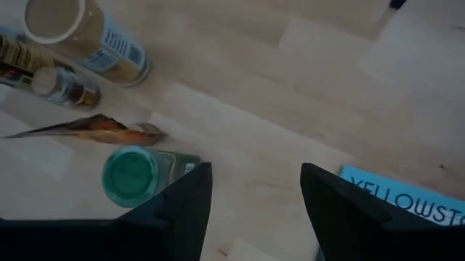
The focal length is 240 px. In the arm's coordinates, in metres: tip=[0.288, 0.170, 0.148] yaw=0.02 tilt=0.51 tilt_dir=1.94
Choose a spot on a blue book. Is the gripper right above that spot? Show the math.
Blue book: at (407, 203)
Going straight down, the gripper lands at: (270, 165)
Gap right in the image ~ 0.129 m
Gap up in the image ~ -0.036 m
Image right, in the arm's axes = (cos(yaw), sin(yaw)) = (cos(0.02), sin(0.02)) = (1.000, 0.020)
Image up, in the arm's axes = (-sin(yaw), cos(yaw)) = (-0.020, 1.000)
Move = gap right * image right + gap up * image up = 0.129 * (1.000, 0.020) + (-0.036) * (-0.020, 1.000) = (0.130, -0.033) m
Target = tip + move = (0.288, 0.170) + (0.130, -0.033) = (0.418, 0.137) m
Distance to move = sqrt(0.130**2 + (-0.033)**2) = 0.134 m
Lined up (within 0.02 m)? 0.134 >= 0.02, so no
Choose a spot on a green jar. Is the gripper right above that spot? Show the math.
Green jar: at (134, 174)
Going straight down, the gripper lands at: (270, 165)
Gap right in the image ~ -0.097 m
Gap up in the image ~ -0.006 m
Image right, in the arm's axes = (cos(yaw), sin(yaw)) = (cos(0.02), sin(0.02)) = (1.000, 0.020)
Image up, in the arm's axes = (-sin(yaw), cos(yaw)) = (-0.020, 1.000)
Move = gap right * image right + gap up * image up = -0.097 * (1.000, 0.020) + (-0.006) * (-0.020, 1.000) = (-0.097, -0.008) m
Target = tip + move = (0.288, 0.170) + (-0.097, -0.008) = (0.191, 0.162) m
Distance to move = sqrt((-0.097)**2 + (-0.008)**2) = 0.097 m
Lined up (within 0.02 m)? 0.097 >= 0.02, so no
